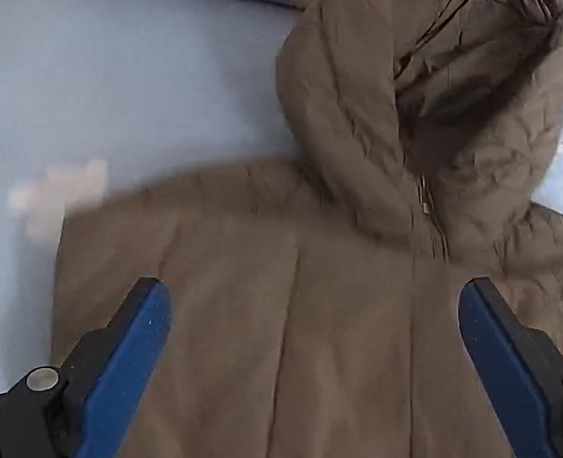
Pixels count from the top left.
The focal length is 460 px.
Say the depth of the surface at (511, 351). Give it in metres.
0.081 metres
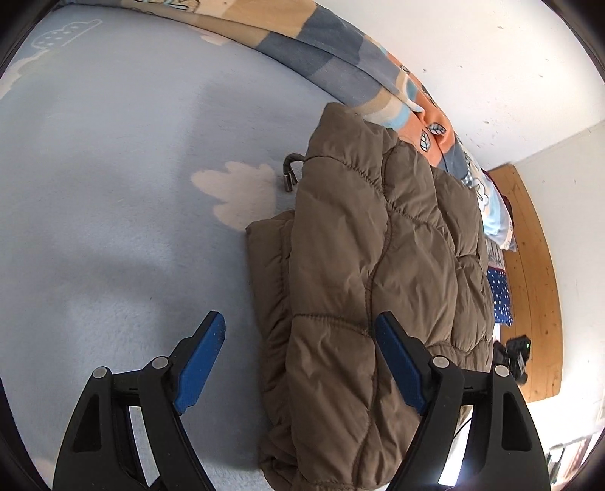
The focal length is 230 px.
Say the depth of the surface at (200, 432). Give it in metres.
0.105 metres
